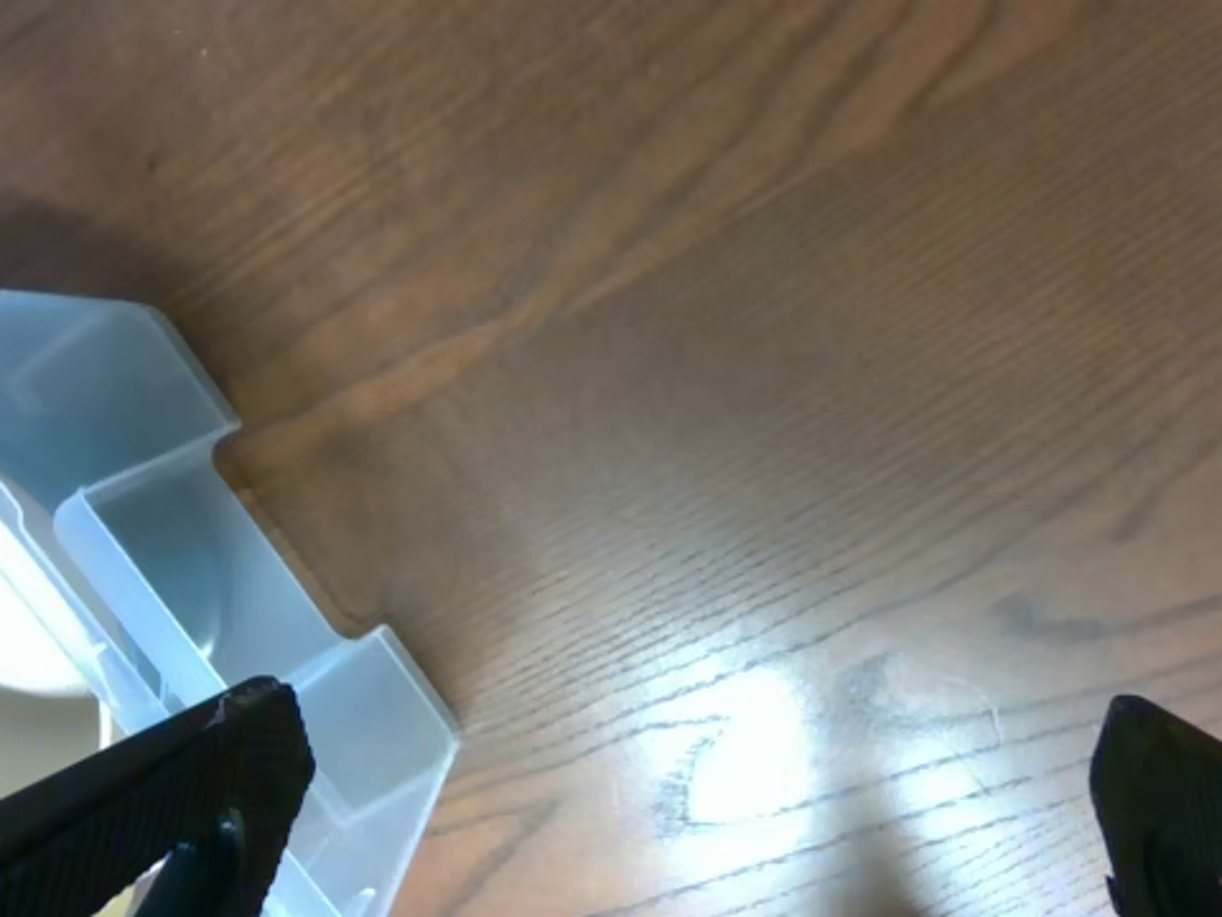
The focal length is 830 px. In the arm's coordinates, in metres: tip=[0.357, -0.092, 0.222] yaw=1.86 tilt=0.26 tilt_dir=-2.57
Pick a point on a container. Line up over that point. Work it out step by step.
Container: at (59, 419)
Going straight down, the gripper lands at: (735, 436)
Error right in the image ≈ -0.223 m
Error up in the image ≈ 0.013 m
Image right, in the arm's axes = (cos(yaw), sin(yaw)) = (cos(1.86), sin(1.86)) = (-0.285, 0.958)
Image up, in the arm's axes = (-sin(yaw), cos(yaw)) = (-0.958, -0.285)
Move = error right × image right + error up × image up = -0.223 × (-0.285, 0.958) + 0.013 × (-0.958, -0.285) = (0.051, -0.217) m
Goal = tip + move = (0.357, -0.092) + (0.051, -0.217) = (0.408, -0.309) m
Length of the move = √(0.051² + (-0.217)²) = 0.223 m
Already lined up (within 0.02 m)? 0.223 ≥ 0.02, so no
